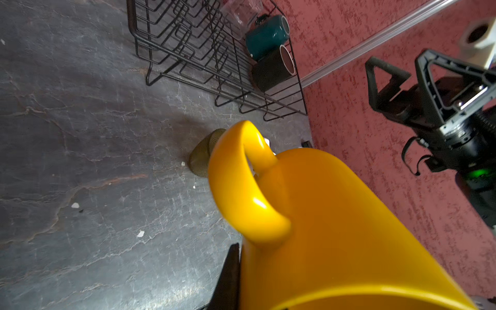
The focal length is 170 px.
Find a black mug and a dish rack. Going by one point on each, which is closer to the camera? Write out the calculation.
Black mug: pixel (274, 69), depth ≈ 46.8 cm
Dish rack: pixel (192, 49), depth ≈ 38.4 cm
Depths: 38.4 < 46.8
Closer: dish rack
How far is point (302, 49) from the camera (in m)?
0.765
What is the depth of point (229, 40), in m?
0.511
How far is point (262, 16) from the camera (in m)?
0.530
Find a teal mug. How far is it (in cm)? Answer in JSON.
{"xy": [269, 36], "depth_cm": 48.0}
